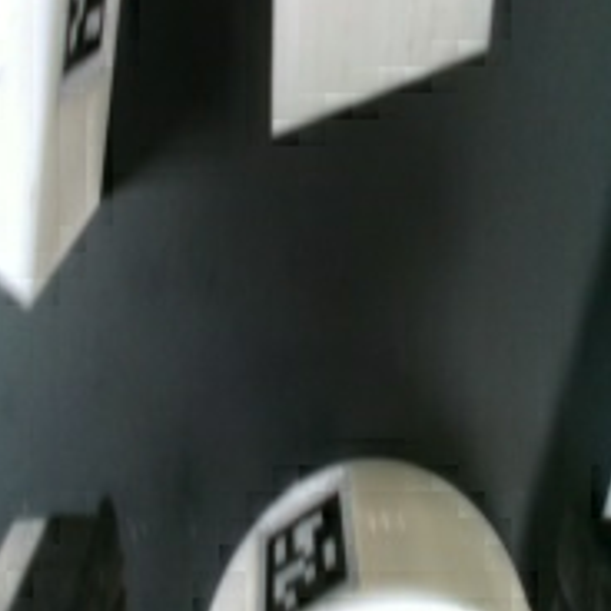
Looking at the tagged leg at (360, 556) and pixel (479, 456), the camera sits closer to the tagged leg at (360, 556).
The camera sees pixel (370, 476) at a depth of 13.7 centimeters.
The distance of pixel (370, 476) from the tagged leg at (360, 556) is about 1.9 centimeters.
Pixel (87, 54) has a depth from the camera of 9.8 centimeters.
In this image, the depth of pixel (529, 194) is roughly 12.7 centimeters.
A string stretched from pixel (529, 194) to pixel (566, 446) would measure 4.2 centimeters.
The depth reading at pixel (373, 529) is 12.5 centimeters.
